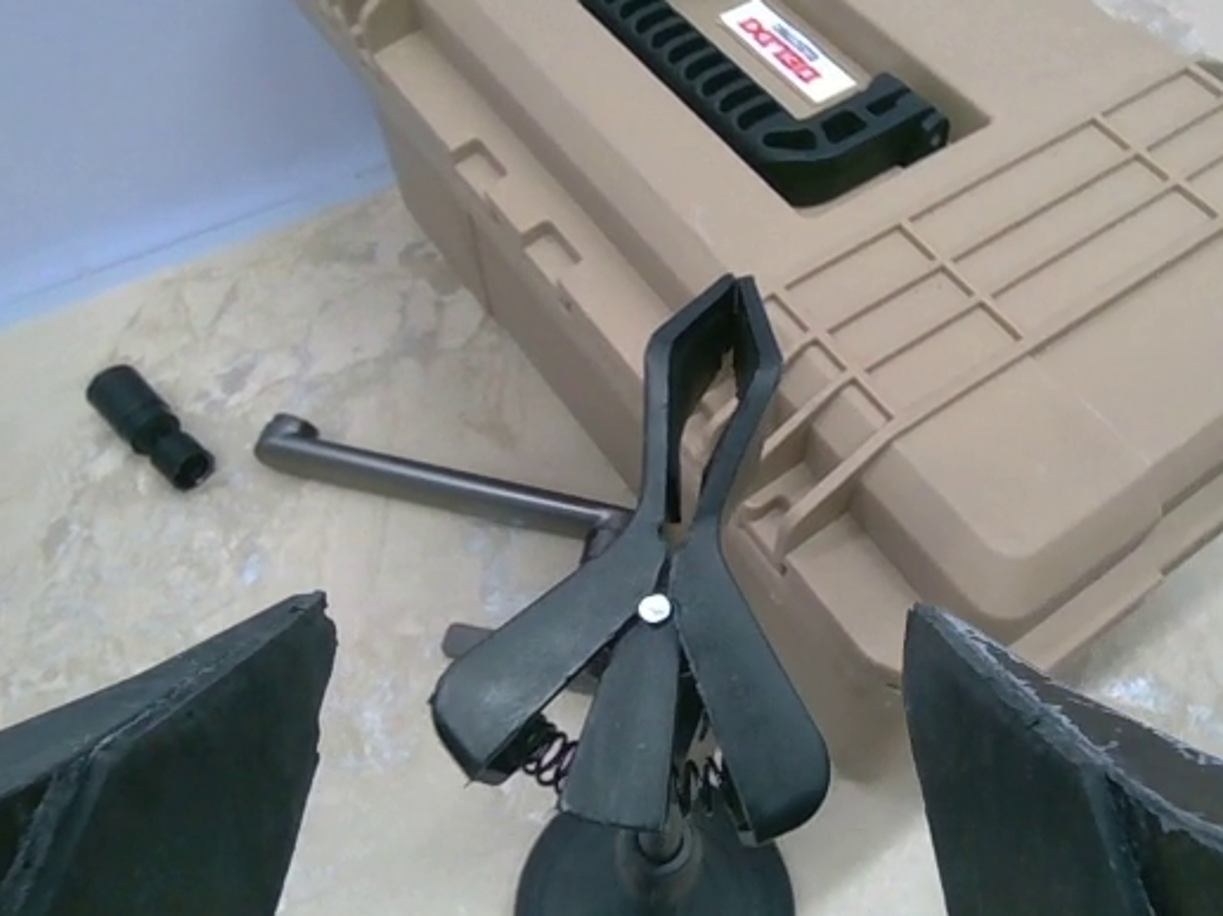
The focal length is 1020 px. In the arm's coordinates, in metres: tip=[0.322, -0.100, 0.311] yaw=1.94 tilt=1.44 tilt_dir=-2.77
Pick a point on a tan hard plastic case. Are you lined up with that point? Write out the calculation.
Tan hard plastic case: pixel (1105, 308)
Where the gripper would land if lowered vertically: (618, 625)
Error right in the picture ≈ 0.131 m
Error up in the picture ≈ 0.134 m
Picture right, in the arm's axes = (cos(yaw), sin(yaw)) = (cos(1.94), sin(1.94)) = (-0.361, 0.933)
Picture up, in the arm's axes = (-sin(yaw), cos(yaw)) = (-0.933, -0.361)
Move = error right × picture right + error up × picture up = 0.131 × (-0.361, 0.933) + 0.134 × (-0.933, -0.361) = (-0.172, 0.074) m
Target = tip + move = (0.322, -0.100) + (-0.172, 0.074) = (0.150, -0.026) m
Distance to move = √((-0.172)² + 0.074²) = 0.187 m
Lined up (within 0.02 m)? 0.187 ≥ 0.02, so no
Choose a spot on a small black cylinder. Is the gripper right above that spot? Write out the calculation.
Small black cylinder: pixel (124, 396)
Where the gripper would land if lowered vertically: (618, 625)
Error right in the picture ≈ -0.262 m
Error up in the picture ≈ 0.241 m
Picture right, in the arm's axes = (cos(yaw), sin(yaw)) = (cos(1.94), sin(1.94)) = (-0.361, 0.933)
Picture up, in the arm's axes = (-sin(yaw), cos(yaw)) = (-0.933, -0.361)
Move = error right × picture right + error up × picture up = -0.262 × (-0.361, 0.933) + 0.241 × (-0.933, -0.361) = (-0.130, -0.331) m
Target = tip + move = (0.322, -0.100) + (-0.130, -0.331) = (0.192, -0.431) m
Distance to move = √((-0.130)² + (-0.331)²) = 0.356 m
Lined up (within 0.02 m)? 0.356 ≥ 0.02, so no
